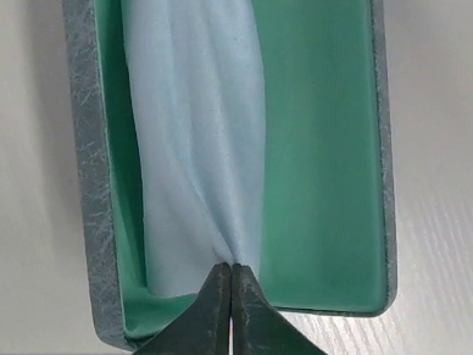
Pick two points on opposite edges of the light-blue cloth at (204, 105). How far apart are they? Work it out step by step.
Physical span ≈ 4.3 cm
Edge pixels: (134, 112), (264, 100)
Span in pixels = sqrt((264 - 134)^2 + (112 - 100)^2) = 131 px
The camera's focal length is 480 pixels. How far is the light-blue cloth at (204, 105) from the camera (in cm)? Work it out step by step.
Depth = focal length * physical span / span in pixels = 480 * 4.3 / 131 = 15.8 cm
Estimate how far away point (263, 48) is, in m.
0.210
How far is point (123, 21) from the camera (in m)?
0.162
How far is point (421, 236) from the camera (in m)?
0.238
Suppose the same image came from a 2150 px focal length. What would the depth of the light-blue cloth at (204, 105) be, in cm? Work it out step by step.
Depth = focal length * physical span / span in pixels = 2150 * 4.3 / 131 = 70.6 cm
